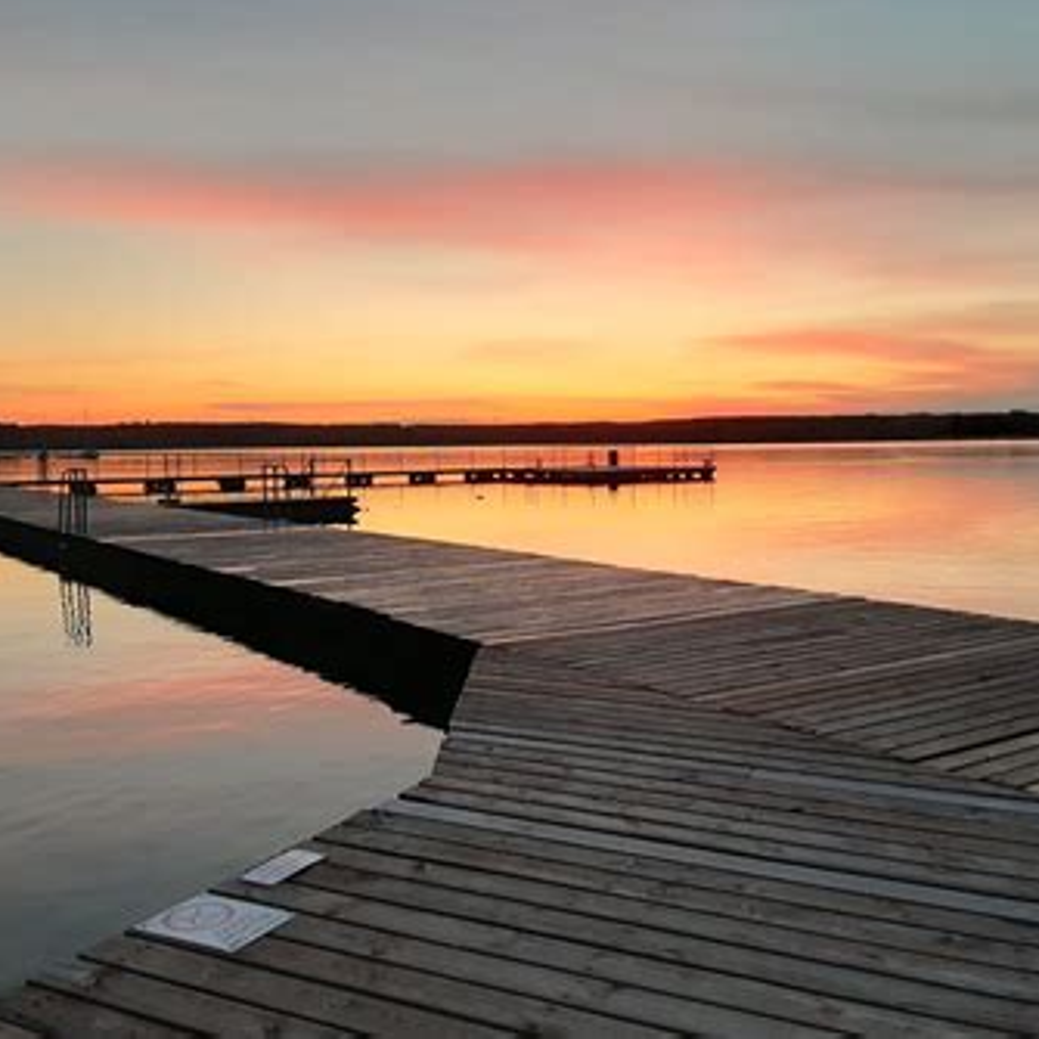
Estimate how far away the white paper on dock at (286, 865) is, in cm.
414.1
